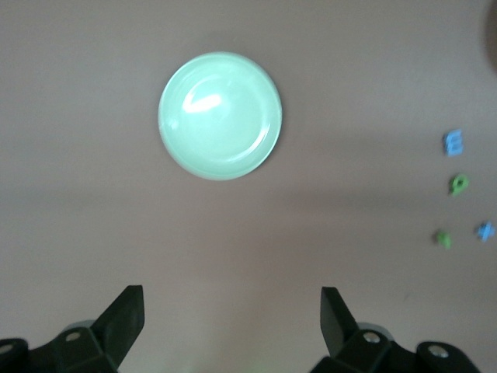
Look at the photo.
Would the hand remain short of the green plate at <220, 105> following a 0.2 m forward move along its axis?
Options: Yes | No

Yes

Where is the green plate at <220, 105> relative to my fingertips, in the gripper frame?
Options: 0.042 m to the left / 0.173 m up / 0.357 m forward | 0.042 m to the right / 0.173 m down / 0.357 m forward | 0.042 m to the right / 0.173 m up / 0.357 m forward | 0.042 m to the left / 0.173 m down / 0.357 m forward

0.042 m to the left / 0.173 m up / 0.357 m forward

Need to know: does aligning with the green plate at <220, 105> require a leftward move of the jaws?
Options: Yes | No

Yes

